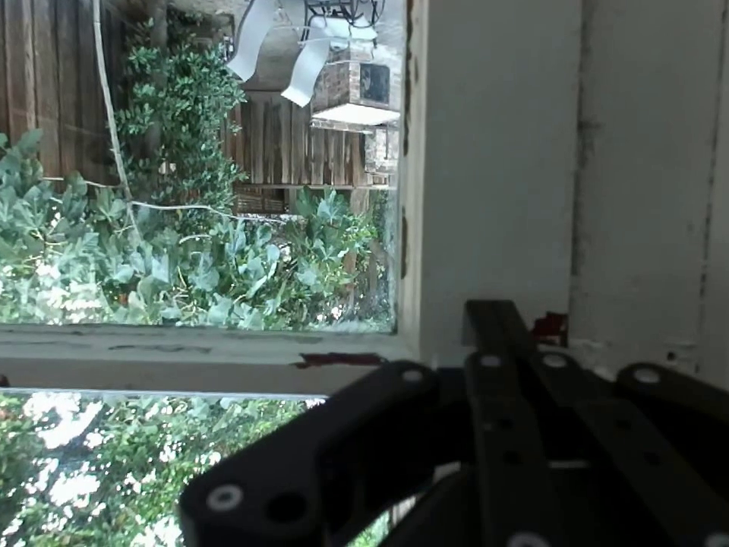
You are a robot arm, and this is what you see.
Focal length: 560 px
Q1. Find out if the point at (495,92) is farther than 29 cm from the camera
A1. No.

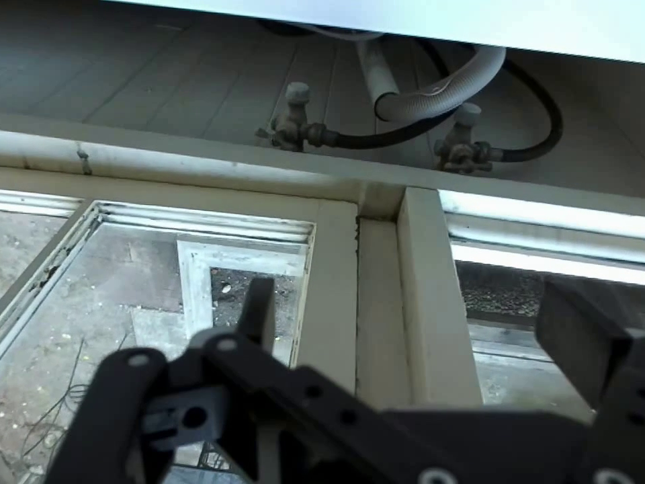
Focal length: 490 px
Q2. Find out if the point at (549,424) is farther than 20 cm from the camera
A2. No.

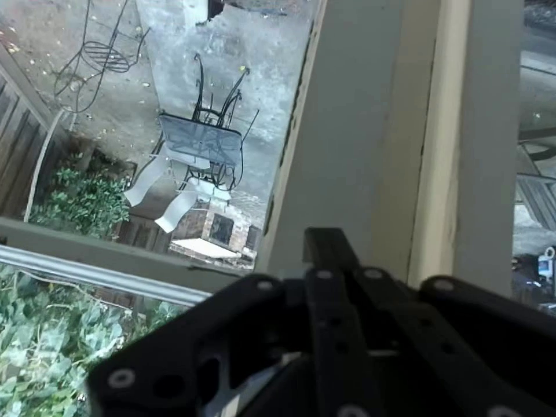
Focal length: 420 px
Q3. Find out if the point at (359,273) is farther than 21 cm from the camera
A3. No.

